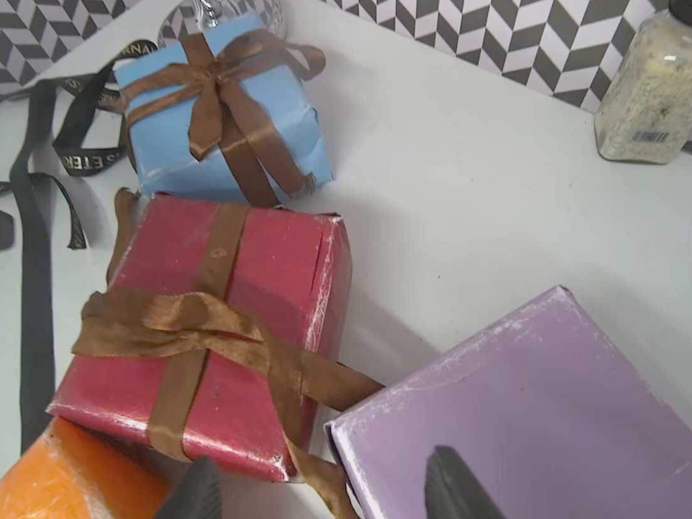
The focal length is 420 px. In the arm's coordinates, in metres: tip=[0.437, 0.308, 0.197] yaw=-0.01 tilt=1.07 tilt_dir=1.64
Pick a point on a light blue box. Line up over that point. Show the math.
Light blue box: at (171, 173)
Going straight down, the gripper lands at: (337, 509)
Gap right in the picture ≈ -0.105 m
Gap up in the picture ≈ 0.189 m
Picture right, in the arm's axes = (cos(yaw), sin(yaw)) = (cos(-0.01), sin(-0.01)) = (1.000, -0.010)
Picture up, in the arm's axes = (-sin(yaw), cos(yaw)) = (0.010, 1.000)
Move = gap right × picture right + gap up × picture up = -0.105 × (1.000, -0.010) + 0.189 × (0.010, 1.000) = (-0.103, 0.190) m
Target = tip + move = (0.437, 0.308) + (-0.103, 0.190) = (0.334, 0.498) m
Distance to move = √((-0.103)² + 0.190²) = 0.216 m
Lined up before the move (within 0.02 m)? 0.216 ≥ 0.02, so no
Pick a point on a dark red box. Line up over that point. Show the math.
Dark red box: at (288, 286)
Going straight down, the gripper lands at: (337, 509)
Gap right in the picture ≈ -0.020 m
Gap up in the picture ≈ 0.097 m
Picture right, in the arm's axes = (cos(yaw), sin(yaw)) = (cos(-0.01), sin(-0.01)) = (1.000, -0.010)
Picture up, in the arm's axes = (-sin(yaw), cos(yaw)) = (0.010, 1.000)
Move = gap right × picture right + gap up × picture up = -0.020 × (1.000, -0.010) + 0.097 × (0.010, 1.000) = (-0.019, 0.097) m
Target = tip + move = (0.437, 0.308) + (-0.019, 0.097) = (0.418, 0.405) m
Distance to move = √((-0.019)² + 0.097²) = 0.099 m
Lined up before the move (within 0.02 m)? 0.099 ≥ 0.02, so no
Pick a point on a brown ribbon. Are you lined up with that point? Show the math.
Brown ribbon: at (230, 120)
Going straight down, the gripper lands at: (337, 509)
Gap right in the picture ≈ -0.063 m
Gap up in the picture ≈ 0.223 m
Picture right, in the arm's axes = (cos(yaw), sin(yaw)) = (cos(-0.01), sin(-0.01)) = (1.000, -0.010)
Picture up, in the arm's axes = (-sin(yaw), cos(yaw)) = (0.010, 1.000)
Move = gap right × picture right + gap up × picture up = -0.063 × (1.000, -0.010) + 0.223 × (0.010, 1.000) = (-0.061, 0.224) m
Target = tip + move = (0.437, 0.308) + (-0.061, 0.224) = (0.376, 0.532) m
Distance to move = √((-0.061)² + 0.224²) = 0.232 m
Lined up (within 0.02 m)? 0.232 ≥ 0.02, so no
